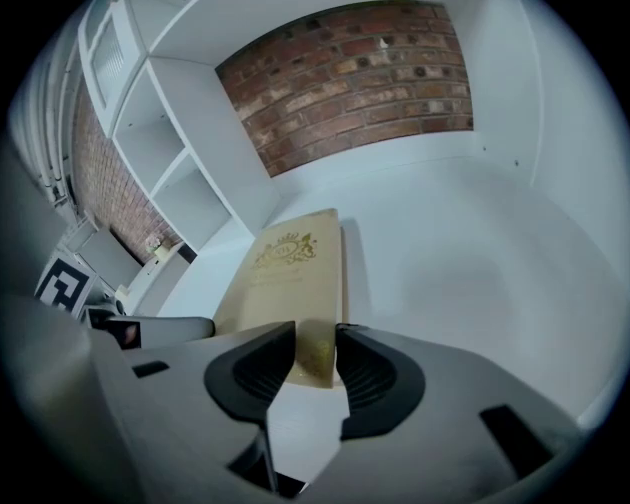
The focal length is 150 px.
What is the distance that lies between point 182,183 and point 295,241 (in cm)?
54.6

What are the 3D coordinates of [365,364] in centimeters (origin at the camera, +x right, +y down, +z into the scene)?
(2.8, 6.2, 7.0)

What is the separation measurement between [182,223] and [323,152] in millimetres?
545

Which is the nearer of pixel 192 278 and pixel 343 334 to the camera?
pixel 343 334

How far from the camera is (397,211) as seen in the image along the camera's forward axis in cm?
25.5

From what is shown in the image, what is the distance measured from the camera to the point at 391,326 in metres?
0.141

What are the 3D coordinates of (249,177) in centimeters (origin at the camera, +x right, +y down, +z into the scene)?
(-18.1, -20.6, 37.2)

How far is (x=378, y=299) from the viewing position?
0.166 meters

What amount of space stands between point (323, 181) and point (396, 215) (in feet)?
0.969

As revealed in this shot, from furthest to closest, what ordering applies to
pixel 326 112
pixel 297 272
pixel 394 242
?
pixel 326 112 → pixel 394 242 → pixel 297 272

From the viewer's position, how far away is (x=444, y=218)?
0.661ft

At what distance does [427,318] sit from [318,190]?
0.423 meters

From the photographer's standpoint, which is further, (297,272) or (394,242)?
(394,242)

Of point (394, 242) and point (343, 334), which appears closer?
point (343, 334)

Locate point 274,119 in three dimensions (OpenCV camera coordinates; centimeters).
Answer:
(-13.8, -45.1, 40.4)

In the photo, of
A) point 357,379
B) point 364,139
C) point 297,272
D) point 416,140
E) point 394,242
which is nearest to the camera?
point 357,379

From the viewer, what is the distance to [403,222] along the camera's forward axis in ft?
0.760

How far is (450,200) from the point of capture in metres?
0.219

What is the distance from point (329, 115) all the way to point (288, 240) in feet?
1.543

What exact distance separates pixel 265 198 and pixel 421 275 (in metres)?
0.435

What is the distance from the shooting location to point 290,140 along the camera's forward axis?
17.91 inches

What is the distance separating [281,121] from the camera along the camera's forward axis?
0.408m

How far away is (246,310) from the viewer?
0.150 meters
